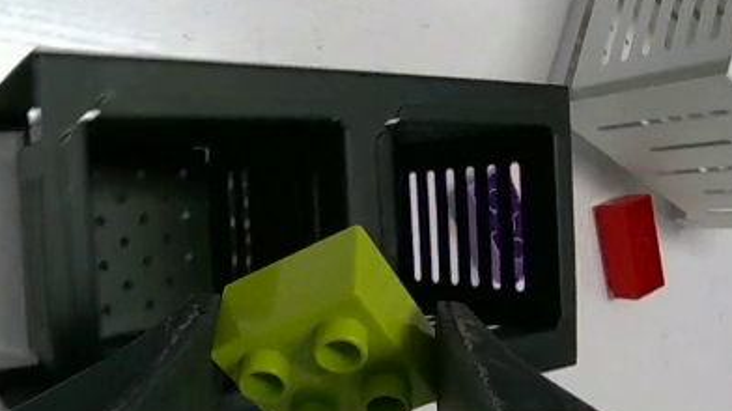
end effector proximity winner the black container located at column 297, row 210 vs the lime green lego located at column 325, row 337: lime green lego
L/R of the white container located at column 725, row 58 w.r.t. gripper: right
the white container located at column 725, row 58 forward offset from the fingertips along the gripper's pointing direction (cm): 20.0
